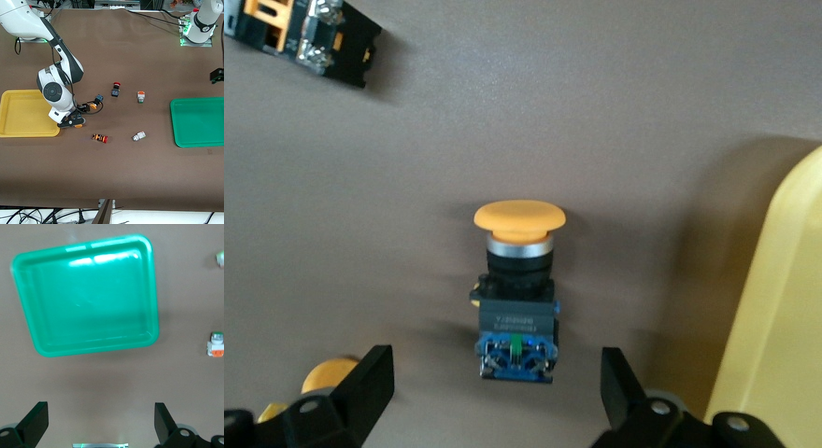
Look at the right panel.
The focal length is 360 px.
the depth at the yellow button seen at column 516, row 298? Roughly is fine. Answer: About 16cm
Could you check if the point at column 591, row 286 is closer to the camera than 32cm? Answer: Yes
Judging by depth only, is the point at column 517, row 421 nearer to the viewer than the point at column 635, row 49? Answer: No
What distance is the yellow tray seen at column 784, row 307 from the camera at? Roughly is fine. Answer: About 17cm
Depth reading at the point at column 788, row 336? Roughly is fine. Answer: About 18cm
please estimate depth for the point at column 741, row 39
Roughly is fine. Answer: About 15cm
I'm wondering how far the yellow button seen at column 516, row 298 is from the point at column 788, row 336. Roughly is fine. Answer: About 14cm
